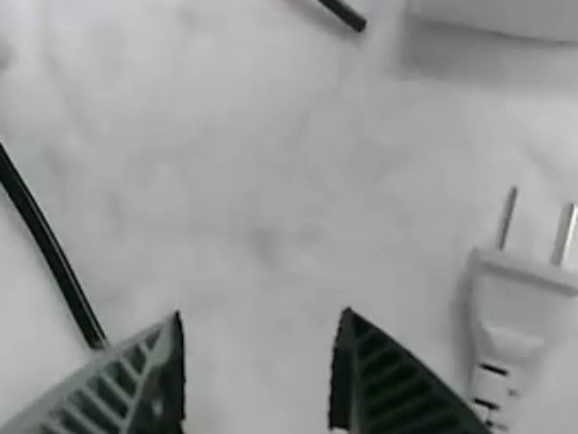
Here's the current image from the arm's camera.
Query: How much farther into the scene does the spot at (506, 412) lie than the spot at (71, 403)?
Result: about 6.3 centimetres
